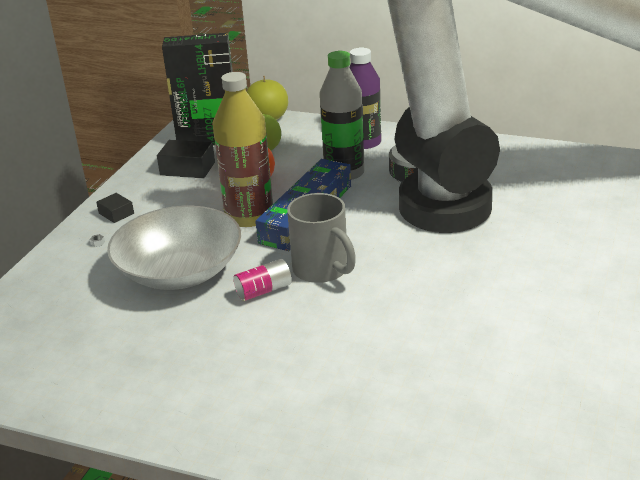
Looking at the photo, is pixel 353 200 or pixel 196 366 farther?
pixel 353 200

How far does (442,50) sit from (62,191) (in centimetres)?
90.3

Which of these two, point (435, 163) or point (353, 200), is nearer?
point (435, 163)

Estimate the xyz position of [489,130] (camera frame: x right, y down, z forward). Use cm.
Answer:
(20.8, -13.4, 116.9)

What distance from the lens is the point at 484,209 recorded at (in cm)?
121.9

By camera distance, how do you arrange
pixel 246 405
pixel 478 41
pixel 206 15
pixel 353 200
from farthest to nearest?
pixel 206 15, pixel 478 41, pixel 353 200, pixel 246 405

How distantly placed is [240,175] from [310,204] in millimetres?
113

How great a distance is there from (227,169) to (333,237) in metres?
0.189

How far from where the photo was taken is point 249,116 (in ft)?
3.890

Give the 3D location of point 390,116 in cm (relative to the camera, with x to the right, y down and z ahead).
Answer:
(13.1, -23.0, 177.1)

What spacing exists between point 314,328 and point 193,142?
1.464 feet

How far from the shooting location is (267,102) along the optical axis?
1478 millimetres

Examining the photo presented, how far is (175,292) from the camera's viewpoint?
114.4 cm

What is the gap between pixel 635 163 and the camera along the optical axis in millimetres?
1343

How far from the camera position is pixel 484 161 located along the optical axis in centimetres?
119.0

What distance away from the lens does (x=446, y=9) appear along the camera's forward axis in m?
1.076

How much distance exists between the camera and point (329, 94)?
4.213 ft
